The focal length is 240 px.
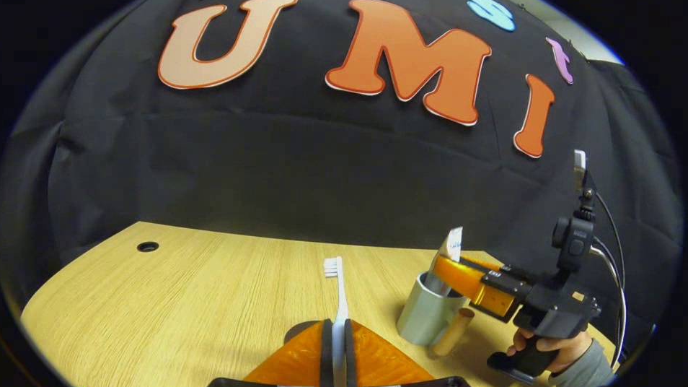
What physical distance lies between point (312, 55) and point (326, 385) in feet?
1.82

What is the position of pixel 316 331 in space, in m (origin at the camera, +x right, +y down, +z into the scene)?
(-0.016, 0.093, 0.113)

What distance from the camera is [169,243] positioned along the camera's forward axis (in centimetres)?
39.5

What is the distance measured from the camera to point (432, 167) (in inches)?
20.84

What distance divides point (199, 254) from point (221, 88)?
0.41 m

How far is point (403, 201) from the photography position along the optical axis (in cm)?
55.1

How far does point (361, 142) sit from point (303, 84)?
7.63 inches

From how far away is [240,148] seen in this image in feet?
1.51

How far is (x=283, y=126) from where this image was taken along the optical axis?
0.46 meters

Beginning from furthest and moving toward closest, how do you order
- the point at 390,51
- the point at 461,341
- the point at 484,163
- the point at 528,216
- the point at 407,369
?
1. the point at 528,216
2. the point at 484,163
3. the point at 390,51
4. the point at 461,341
5. the point at 407,369

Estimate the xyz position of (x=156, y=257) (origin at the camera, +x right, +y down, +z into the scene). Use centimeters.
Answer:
(-38.0, 13.2, 32.9)

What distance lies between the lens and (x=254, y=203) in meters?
0.51

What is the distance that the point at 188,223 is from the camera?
19.63 inches

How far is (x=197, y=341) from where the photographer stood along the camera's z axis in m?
0.18

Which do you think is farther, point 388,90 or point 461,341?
point 388,90

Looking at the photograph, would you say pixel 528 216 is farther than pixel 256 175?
Yes

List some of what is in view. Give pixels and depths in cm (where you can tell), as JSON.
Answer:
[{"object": "wooden desktop", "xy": [200, 305], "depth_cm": 24.8}, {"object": "grey cup", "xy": [424, 314], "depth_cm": 23.8}, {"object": "dark round coaster", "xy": [296, 331]}, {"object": "white toothbrush", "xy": [342, 310]}]

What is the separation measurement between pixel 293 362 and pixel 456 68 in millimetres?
661
